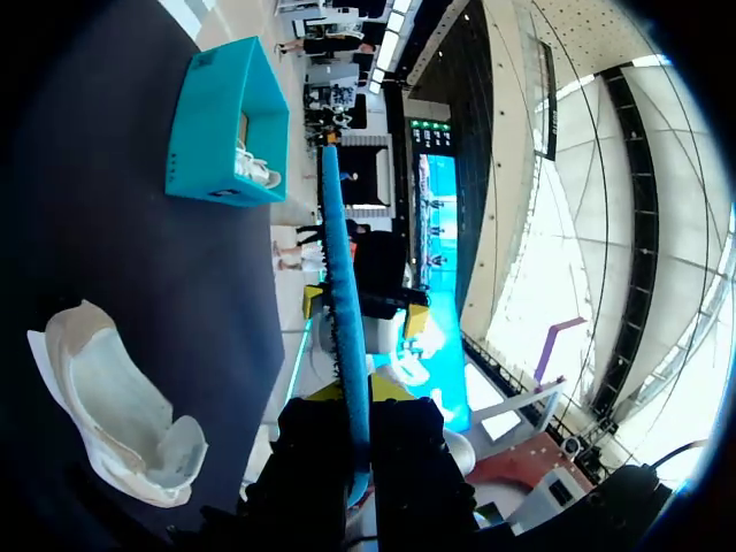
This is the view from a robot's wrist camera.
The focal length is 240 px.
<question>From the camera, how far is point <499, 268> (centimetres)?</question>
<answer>564.4</answer>
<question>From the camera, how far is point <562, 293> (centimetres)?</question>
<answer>376.3</answer>
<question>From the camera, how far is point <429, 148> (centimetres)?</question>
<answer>668.4</answer>
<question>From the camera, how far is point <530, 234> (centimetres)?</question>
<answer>470.9</answer>
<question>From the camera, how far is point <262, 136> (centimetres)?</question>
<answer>58.0</answer>
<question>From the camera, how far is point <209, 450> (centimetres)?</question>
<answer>31.7</answer>
